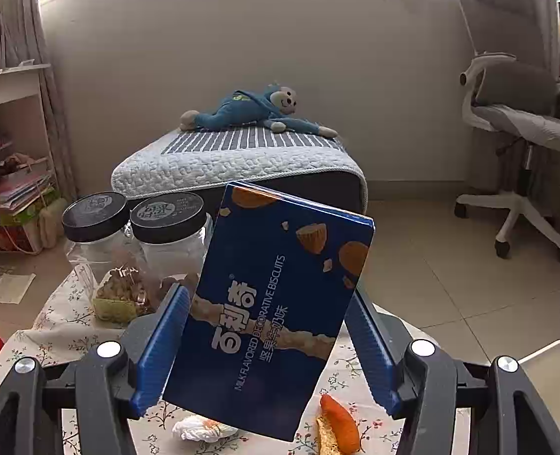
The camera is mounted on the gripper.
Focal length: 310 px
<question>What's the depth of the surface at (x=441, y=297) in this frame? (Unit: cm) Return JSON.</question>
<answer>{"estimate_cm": 76.9}</answer>
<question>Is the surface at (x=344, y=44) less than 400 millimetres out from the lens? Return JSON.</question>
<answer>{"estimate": false}</answer>
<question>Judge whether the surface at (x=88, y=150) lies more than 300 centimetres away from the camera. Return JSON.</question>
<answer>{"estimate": false}</answer>
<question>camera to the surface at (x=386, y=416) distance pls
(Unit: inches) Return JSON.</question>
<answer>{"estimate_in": 10.2}</answer>
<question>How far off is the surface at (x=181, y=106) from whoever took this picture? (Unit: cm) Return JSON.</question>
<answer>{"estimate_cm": 110.1}</answer>
